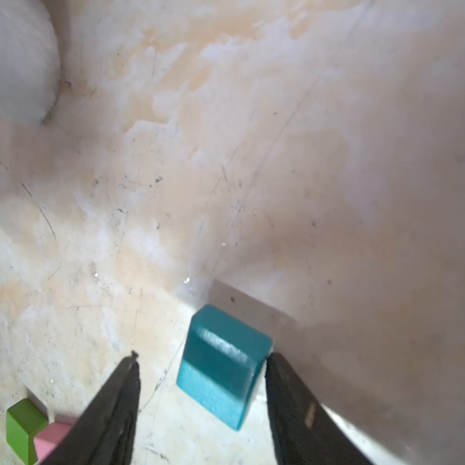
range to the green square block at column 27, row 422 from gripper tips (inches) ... 7
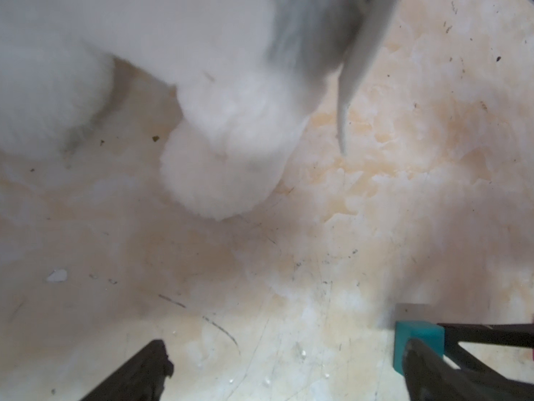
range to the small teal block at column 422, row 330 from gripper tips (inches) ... 5
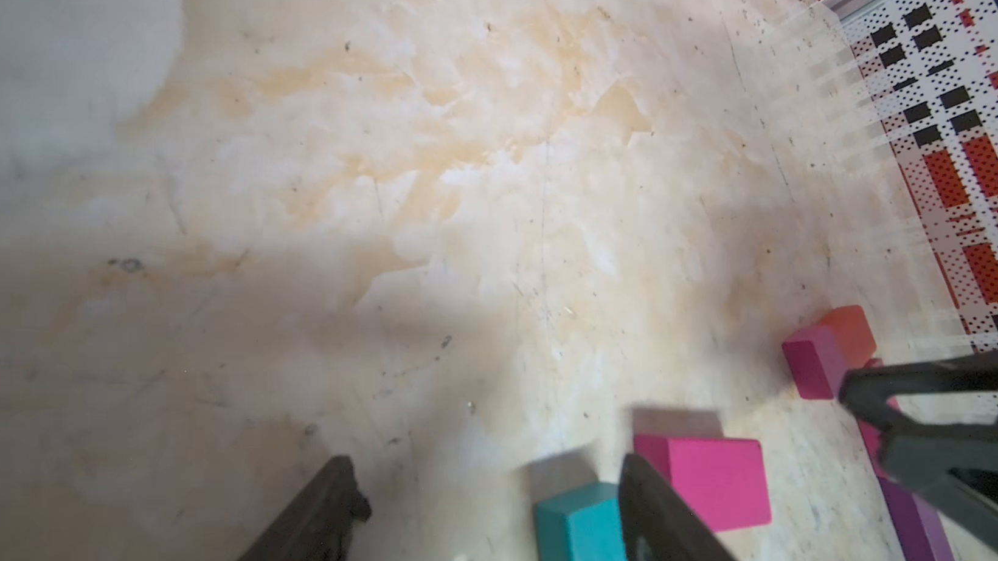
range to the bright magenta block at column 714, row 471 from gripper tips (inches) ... 4
